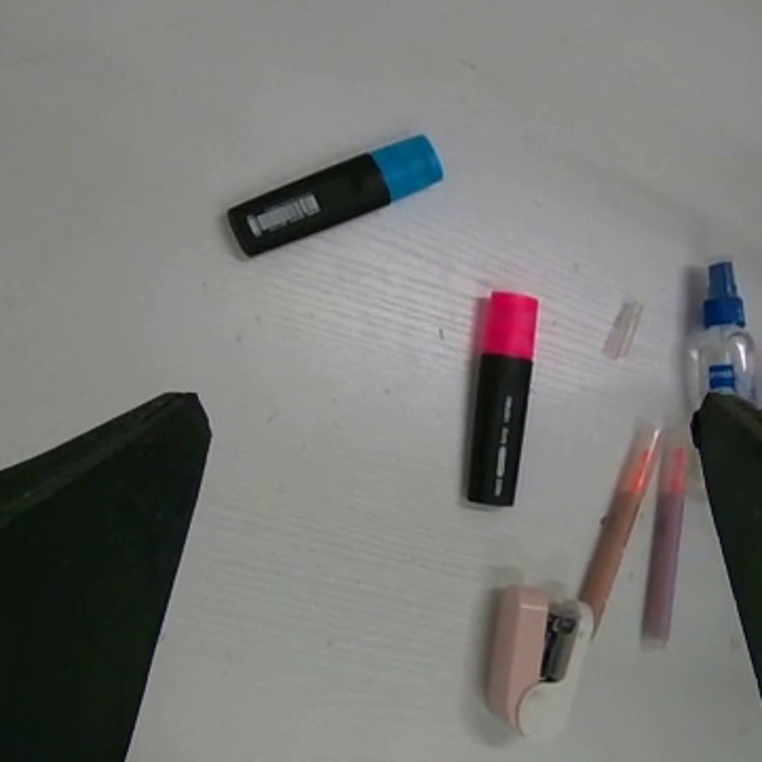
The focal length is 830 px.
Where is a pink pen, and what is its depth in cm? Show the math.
Pixel: (657, 619)
Endpoints: (654, 641), (679, 428)
Span in pixels = sqrt((679 - 654)^2 + (641 - 428)^2) = 214 px
Real span ≈ 11.4 cm
Distance from the camera = focal length * real span / span in pixels = 830 * 11.4 / 214 = 44.2 cm
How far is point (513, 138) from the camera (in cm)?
44.9
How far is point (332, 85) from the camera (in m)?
0.41
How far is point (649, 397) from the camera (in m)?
0.46
